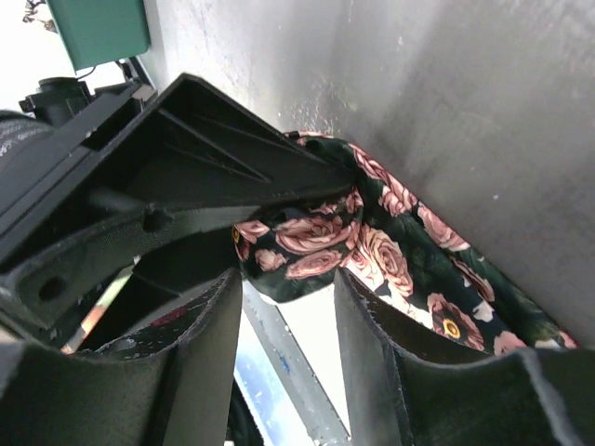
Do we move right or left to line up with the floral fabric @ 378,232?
Right

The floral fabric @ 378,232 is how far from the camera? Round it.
~15 centimetres

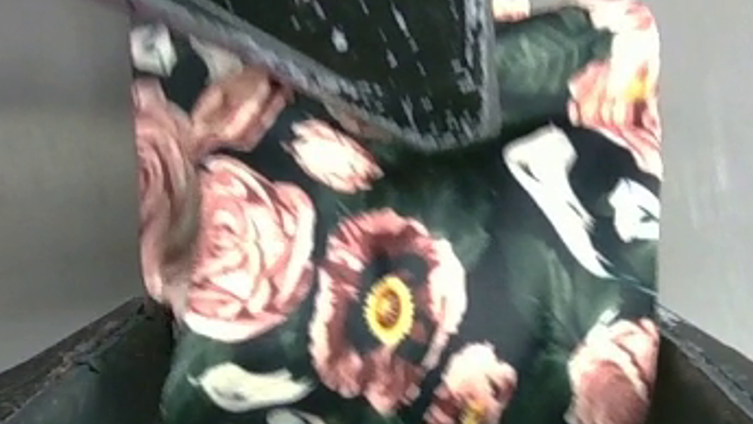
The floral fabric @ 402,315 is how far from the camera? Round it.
~12 centimetres

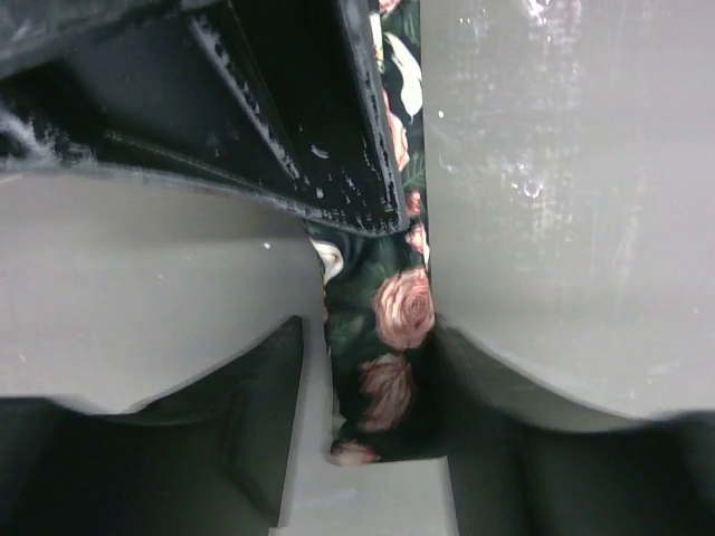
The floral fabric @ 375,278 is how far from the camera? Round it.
~12 centimetres

